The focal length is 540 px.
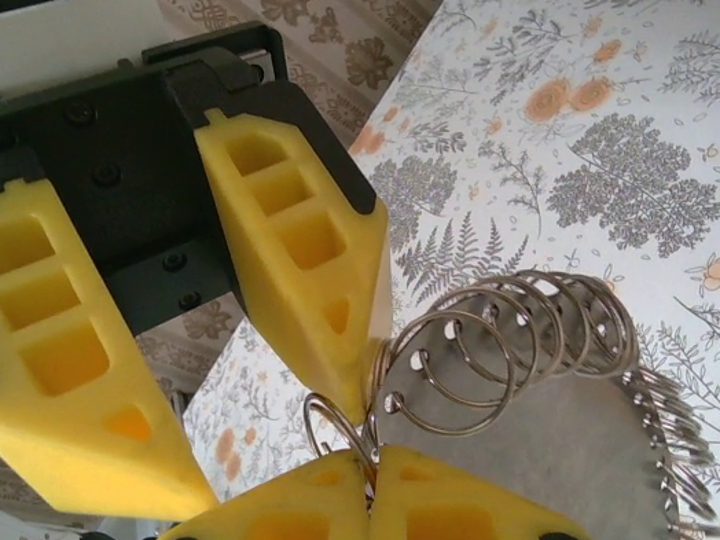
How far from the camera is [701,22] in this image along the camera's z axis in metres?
0.358

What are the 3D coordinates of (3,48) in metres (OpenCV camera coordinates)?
(-0.074, -0.046, 0.110)

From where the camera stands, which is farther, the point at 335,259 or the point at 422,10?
the point at 422,10

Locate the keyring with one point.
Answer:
(522, 455)

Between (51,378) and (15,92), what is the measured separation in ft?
0.231

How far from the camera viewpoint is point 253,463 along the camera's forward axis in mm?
560

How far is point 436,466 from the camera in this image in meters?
0.081

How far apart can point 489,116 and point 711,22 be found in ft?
0.600

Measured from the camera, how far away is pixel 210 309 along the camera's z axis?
30.61 inches

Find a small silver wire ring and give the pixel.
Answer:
[329,423]

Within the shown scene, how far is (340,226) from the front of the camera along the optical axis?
10.0cm

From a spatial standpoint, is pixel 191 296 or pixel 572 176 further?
pixel 572 176

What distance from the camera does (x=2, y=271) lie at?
93 millimetres

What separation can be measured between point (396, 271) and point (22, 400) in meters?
0.438

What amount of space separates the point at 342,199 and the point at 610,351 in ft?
0.318

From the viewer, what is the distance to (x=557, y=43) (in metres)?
0.462

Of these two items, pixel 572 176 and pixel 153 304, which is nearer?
pixel 153 304

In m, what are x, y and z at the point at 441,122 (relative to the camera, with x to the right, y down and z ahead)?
(0.084, -0.151, 0.550)

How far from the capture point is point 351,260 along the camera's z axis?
0.097 m
